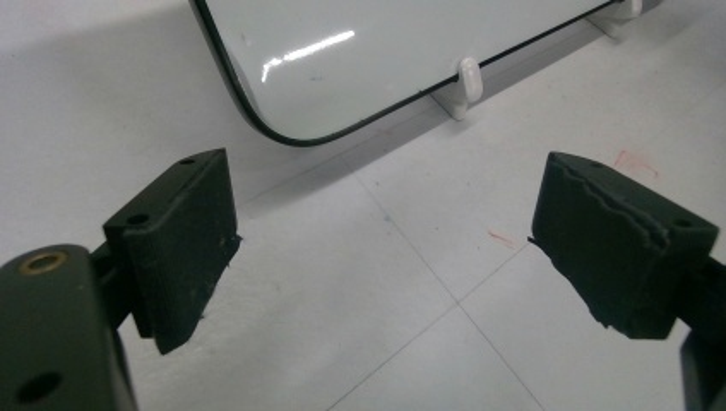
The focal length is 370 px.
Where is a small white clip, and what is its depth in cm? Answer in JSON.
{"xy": [458, 95], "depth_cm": 20.0}
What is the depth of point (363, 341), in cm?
14.9
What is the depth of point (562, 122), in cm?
23.0
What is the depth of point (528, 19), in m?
0.212
